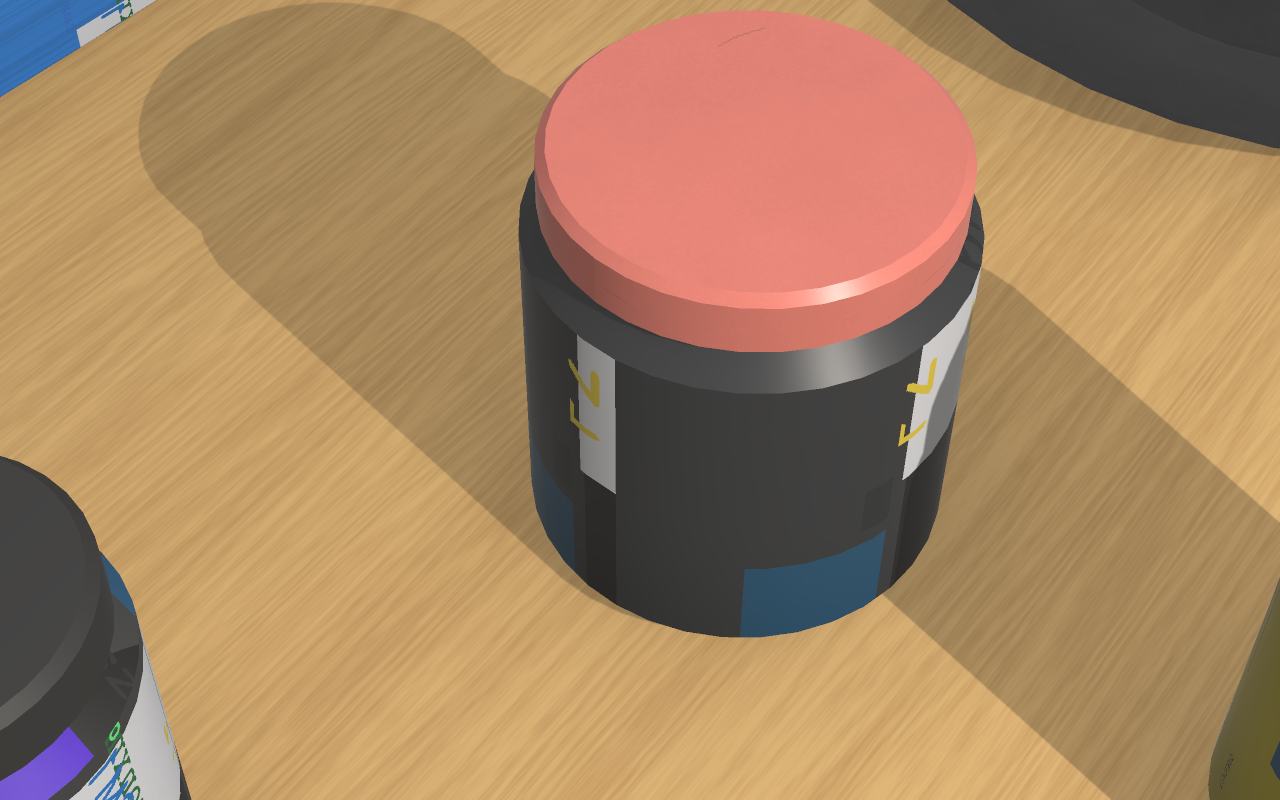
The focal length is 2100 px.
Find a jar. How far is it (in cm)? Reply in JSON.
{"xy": [746, 317], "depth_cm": 36.4}
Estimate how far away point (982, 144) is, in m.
0.540
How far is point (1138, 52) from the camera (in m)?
0.546
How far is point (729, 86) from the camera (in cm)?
39.9
